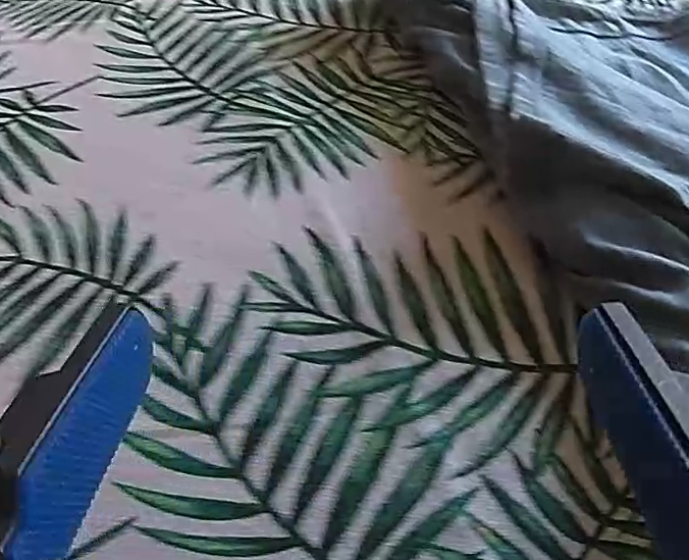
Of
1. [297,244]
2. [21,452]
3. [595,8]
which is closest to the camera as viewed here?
[21,452]

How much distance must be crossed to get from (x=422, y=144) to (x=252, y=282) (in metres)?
0.091

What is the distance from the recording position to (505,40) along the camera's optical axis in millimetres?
243

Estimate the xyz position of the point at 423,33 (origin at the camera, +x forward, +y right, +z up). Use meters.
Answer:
(0.261, 0.035, 0.108)

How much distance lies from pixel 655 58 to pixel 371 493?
265mm

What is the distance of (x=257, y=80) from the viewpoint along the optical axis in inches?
10.24

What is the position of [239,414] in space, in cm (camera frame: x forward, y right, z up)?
(16.5, -2.8, -3.7)

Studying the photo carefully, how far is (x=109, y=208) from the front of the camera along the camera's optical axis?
0.682 feet

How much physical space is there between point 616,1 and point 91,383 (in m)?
0.365

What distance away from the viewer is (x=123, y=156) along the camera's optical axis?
0.225 metres

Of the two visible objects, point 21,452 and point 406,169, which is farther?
point 406,169

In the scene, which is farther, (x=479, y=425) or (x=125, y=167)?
(x=125, y=167)

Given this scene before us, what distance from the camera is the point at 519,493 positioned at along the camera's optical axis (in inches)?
6.02

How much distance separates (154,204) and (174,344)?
0.190ft

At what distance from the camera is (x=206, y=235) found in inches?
8.02

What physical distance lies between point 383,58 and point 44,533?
0.825ft

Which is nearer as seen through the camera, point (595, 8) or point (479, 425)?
point (479, 425)

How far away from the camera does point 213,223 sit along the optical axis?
0.207 m

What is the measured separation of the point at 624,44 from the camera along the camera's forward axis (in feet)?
0.966

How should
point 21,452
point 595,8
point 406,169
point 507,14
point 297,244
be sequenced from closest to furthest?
1. point 21,452
2. point 297,244
3. point 406,169
4. point 507,14
5. point 595,8

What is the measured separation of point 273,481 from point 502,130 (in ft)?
0.471

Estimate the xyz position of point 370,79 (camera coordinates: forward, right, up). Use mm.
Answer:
(265, 11, 87)

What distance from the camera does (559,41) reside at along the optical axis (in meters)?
0.266
